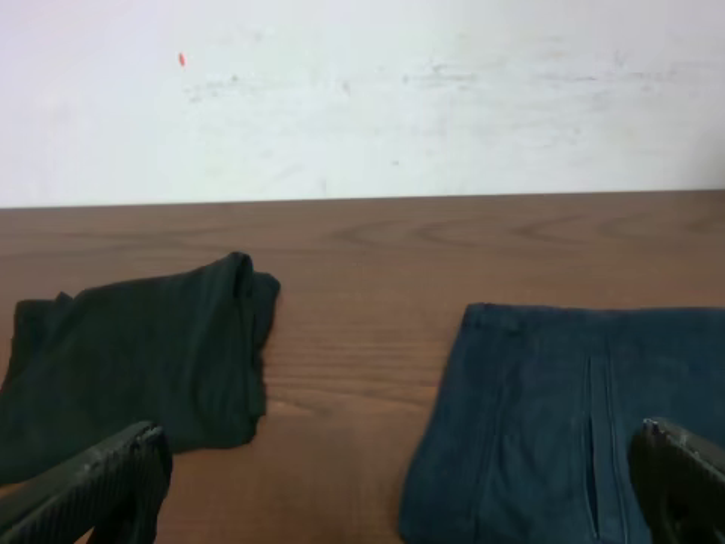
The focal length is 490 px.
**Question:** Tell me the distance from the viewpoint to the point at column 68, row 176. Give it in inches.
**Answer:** I'd say 23.9 in.

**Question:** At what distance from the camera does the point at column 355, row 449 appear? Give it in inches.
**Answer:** About 11.6 in.

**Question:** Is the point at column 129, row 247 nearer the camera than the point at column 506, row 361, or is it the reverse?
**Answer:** Closer: the point at column 506, row 361

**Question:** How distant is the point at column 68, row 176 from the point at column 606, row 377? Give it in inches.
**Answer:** About 24.3 in, straight-line.

